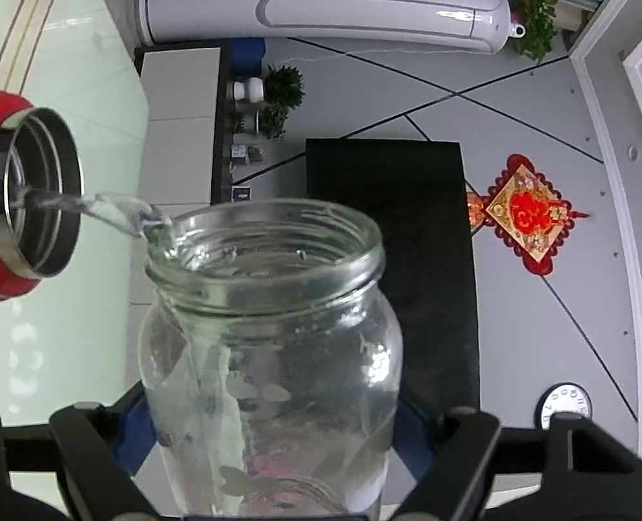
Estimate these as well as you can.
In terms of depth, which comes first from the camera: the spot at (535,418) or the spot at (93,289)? spot at (93,289)
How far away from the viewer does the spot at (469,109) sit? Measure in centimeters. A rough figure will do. 215
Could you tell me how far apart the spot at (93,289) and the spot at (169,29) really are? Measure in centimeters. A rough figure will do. 183
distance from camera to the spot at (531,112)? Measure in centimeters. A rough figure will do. 217
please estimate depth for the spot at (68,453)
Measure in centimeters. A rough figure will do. 7
